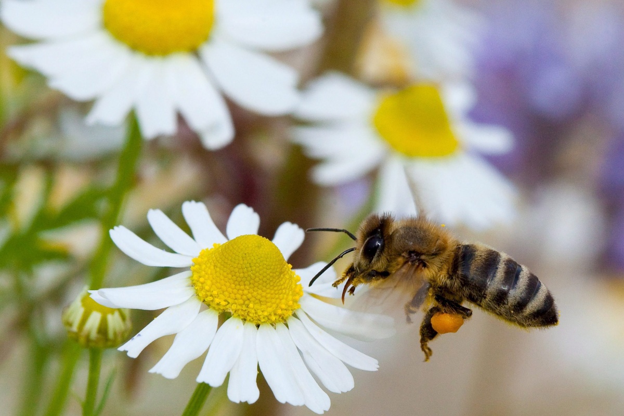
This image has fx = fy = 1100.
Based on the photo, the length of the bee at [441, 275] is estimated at 1.5 centimetres.
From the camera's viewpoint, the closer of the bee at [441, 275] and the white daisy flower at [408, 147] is the bee.
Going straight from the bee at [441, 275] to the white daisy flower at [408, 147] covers 2.3 centimetres.
